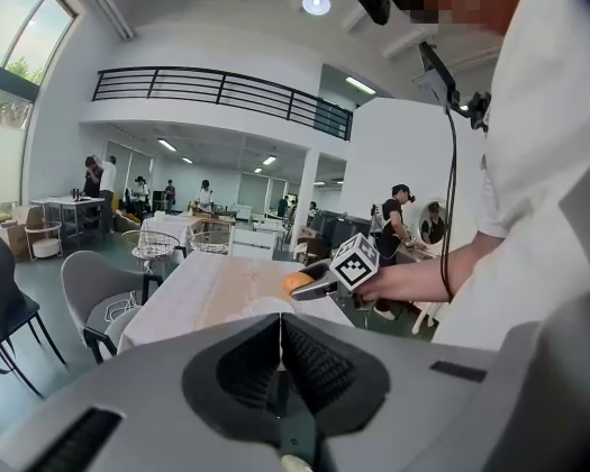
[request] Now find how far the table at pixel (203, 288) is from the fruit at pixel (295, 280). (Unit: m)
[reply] 0.42m
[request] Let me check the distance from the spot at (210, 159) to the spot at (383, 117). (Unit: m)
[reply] 5.25m
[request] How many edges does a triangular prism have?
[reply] Nine edges
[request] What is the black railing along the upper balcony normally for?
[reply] It keeps people from falling off the edge.
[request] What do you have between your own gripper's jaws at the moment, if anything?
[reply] I don't see anything held between my gripper's jaws.
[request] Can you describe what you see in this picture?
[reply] I see a large, bright room with a black-railed balcony, tables, chairs and several people, and close by, someone in white is using a tool with a patterned marker cube on it at a table.
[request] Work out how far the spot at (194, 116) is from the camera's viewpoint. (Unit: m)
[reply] 2.49m
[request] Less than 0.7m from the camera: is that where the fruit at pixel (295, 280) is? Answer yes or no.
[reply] yes
